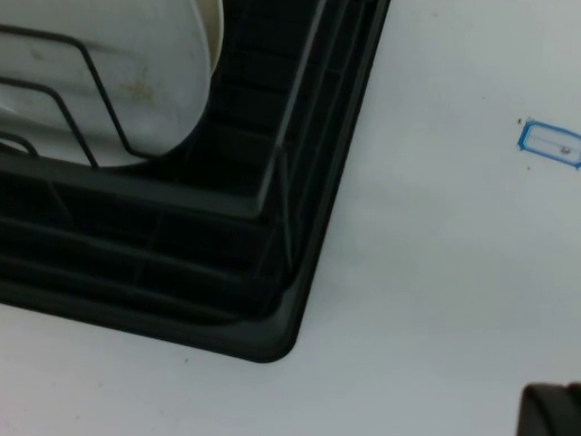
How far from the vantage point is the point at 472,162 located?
1.294 ft

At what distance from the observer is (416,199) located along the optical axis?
0.38 m

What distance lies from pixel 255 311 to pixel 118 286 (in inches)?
2.58

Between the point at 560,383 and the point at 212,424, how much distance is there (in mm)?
167

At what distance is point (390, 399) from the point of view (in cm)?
32.1

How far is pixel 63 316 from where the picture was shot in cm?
34.1

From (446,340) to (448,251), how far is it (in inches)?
2.01

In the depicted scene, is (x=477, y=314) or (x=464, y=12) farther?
(x=464, y=12)

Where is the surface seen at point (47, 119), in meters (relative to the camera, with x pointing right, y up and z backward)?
(-0.121, 0.049, -0.348)

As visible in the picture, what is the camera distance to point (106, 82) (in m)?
0.33

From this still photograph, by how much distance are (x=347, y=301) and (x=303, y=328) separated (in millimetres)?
27

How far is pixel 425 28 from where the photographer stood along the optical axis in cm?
45.0

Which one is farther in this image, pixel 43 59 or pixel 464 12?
pixel 464 12

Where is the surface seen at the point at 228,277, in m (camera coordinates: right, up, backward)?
(-0.028, -0.027, -0.305)

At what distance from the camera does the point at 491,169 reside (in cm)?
39.2

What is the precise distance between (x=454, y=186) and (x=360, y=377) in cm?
12.6

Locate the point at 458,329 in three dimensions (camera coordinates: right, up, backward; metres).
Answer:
(0.084, -0.056, -0.340)

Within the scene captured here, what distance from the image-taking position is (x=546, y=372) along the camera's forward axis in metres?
0.33

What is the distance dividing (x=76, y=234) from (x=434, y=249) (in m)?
0.18

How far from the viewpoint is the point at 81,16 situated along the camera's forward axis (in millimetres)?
305
